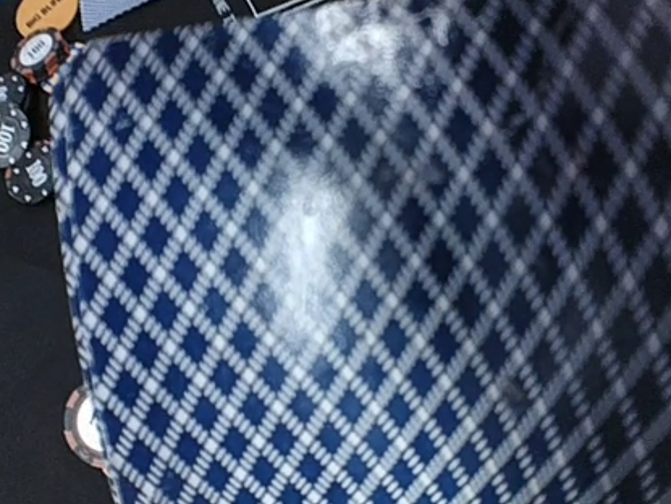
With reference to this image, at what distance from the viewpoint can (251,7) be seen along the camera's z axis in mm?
323

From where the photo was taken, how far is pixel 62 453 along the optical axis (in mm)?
241

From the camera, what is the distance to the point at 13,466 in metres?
0.239

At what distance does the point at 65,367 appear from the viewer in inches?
10.07

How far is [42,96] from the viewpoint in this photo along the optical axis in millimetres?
314

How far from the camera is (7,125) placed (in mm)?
293

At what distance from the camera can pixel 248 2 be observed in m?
0.324

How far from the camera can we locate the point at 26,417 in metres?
0.247

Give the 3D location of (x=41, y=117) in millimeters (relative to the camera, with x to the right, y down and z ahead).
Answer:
(-187, -84, 309)

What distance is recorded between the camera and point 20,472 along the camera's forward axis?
0.238 m

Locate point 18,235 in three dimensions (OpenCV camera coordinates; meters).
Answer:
(-0.182, -0.009, 0.281)

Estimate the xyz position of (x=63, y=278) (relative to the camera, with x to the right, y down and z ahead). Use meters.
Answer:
(-0.146, 0.014, 0.271)
